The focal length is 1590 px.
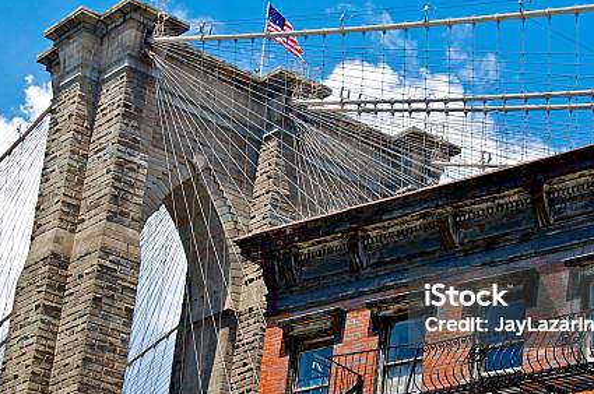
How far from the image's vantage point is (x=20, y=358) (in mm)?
44666

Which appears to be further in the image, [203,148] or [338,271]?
[203,148]

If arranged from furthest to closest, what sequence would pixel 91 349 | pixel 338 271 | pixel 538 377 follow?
pixel 91 349 → pixel 338 271 → pixel 538 377

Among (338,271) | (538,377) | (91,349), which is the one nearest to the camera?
(538,377)

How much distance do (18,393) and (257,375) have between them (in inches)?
261

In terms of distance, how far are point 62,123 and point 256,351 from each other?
935cm

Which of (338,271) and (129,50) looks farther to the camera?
(129,50)

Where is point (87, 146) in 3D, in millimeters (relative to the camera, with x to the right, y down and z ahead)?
(-6277, -1527, 47882)

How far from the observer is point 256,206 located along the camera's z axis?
49569 mm

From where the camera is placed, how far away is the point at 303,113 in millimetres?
50097

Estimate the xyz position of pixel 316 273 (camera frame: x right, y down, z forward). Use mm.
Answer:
(384, 1497, 31298)

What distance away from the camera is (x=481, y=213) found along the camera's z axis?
93.6 feet

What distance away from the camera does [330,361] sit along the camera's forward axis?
1188 inches

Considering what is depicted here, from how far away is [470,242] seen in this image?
28.7 meters

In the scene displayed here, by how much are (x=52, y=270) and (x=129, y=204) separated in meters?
2.87

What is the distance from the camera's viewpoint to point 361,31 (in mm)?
48301

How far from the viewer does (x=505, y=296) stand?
27.9 m

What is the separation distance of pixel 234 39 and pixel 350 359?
75.7 feet

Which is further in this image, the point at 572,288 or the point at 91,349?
the point at 91,349

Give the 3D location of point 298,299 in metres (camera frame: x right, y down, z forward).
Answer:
(0.03, 2.02, 31.36)

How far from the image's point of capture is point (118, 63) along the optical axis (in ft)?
158

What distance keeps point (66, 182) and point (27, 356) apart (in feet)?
18.4

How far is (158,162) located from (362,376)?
65.8 feet
